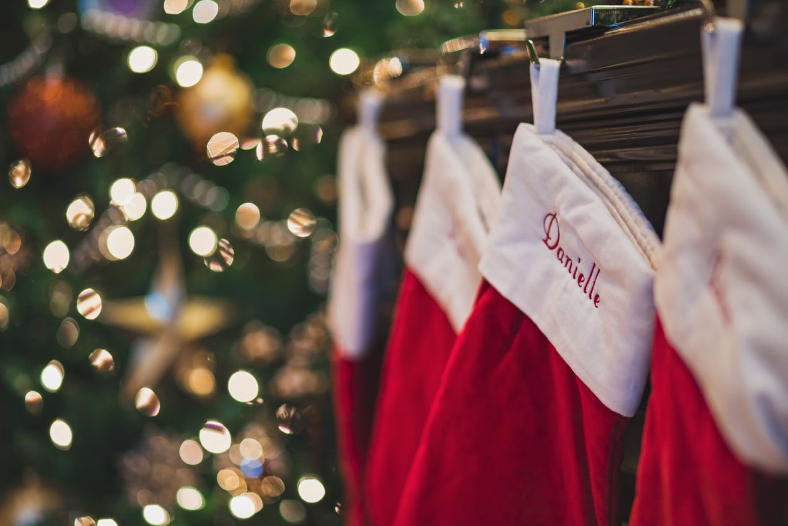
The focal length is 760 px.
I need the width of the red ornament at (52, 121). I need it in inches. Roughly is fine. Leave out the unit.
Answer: 3
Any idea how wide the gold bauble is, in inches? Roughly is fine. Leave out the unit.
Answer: 3
